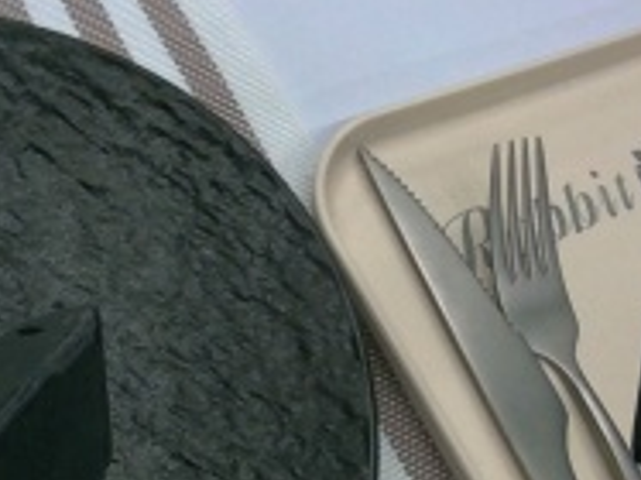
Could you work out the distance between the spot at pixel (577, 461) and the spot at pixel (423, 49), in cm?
14.7
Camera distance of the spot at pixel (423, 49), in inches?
10.5
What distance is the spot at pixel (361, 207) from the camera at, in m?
0.222
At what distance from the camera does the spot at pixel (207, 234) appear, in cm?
19.0
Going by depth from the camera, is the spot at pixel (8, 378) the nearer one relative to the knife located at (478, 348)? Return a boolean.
True
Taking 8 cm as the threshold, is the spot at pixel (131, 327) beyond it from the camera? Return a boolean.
True
